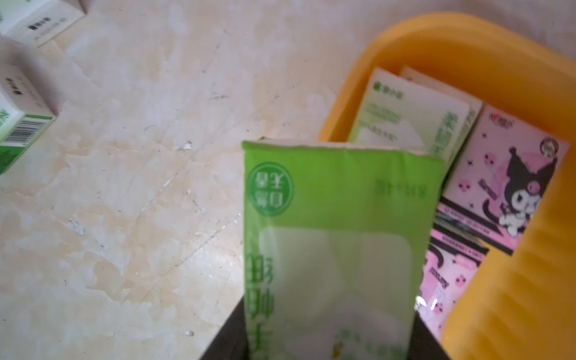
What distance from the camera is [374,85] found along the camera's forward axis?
13.5 centimetres

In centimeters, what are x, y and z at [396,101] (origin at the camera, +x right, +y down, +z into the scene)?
(5.6, -3.8, 13.2)

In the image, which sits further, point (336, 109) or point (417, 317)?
point (336, 109)

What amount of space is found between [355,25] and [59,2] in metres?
0.223

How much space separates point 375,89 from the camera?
0.135 meters

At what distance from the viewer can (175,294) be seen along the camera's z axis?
0.244 meters

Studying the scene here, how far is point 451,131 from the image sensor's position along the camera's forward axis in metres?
0.128

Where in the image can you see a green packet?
(331, 249)

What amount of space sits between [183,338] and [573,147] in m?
0.309

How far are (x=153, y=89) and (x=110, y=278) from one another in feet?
0.505

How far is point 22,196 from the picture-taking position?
0.266 m

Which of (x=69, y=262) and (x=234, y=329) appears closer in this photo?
(x=234, y=329)

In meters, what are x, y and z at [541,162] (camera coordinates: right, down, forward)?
(0.151, -0.009, 0.146)

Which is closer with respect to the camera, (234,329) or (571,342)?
(234,329)

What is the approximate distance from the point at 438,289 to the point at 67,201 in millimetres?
300

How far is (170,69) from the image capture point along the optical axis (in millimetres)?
224

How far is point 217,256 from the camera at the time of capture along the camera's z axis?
0.233 meters

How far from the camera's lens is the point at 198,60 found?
21.8cm
